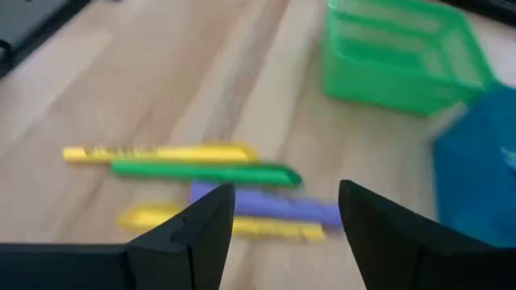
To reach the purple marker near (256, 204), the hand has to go left.
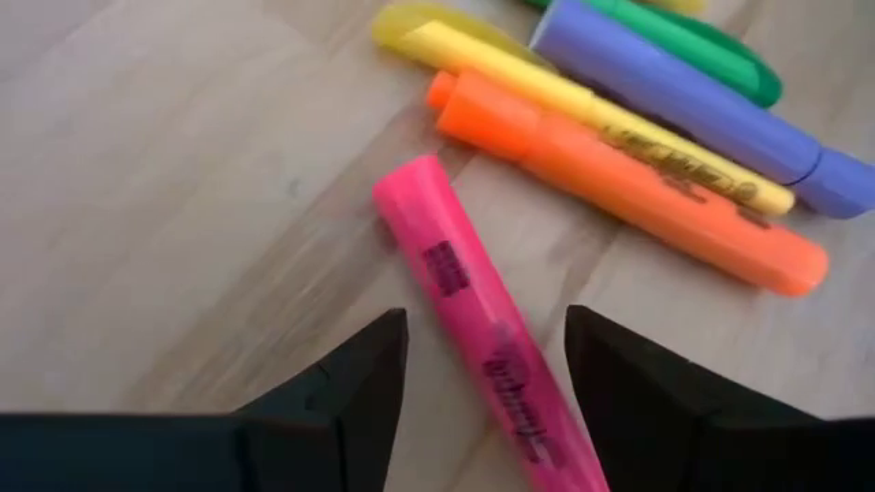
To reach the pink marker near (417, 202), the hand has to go left.
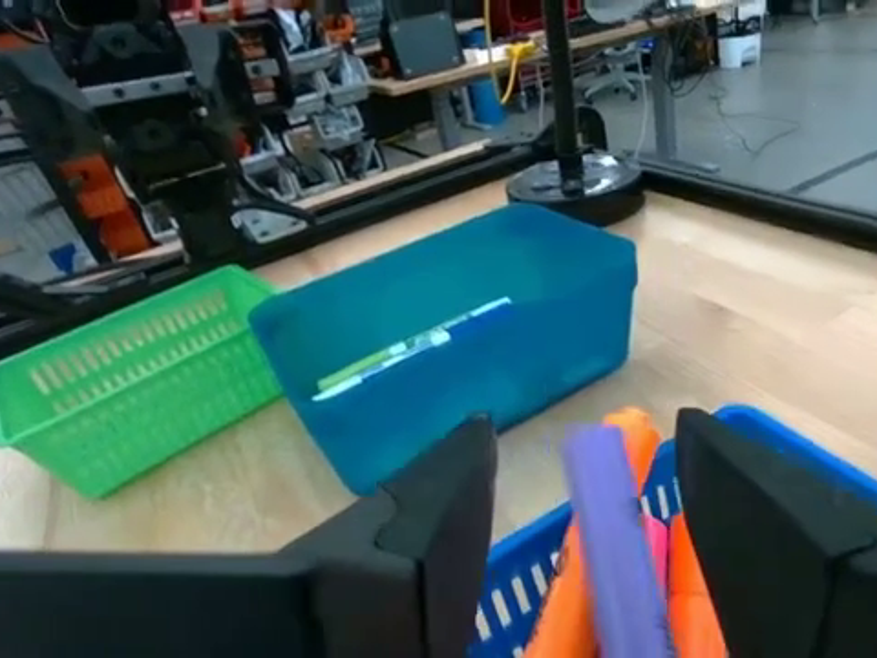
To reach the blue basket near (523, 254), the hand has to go left.
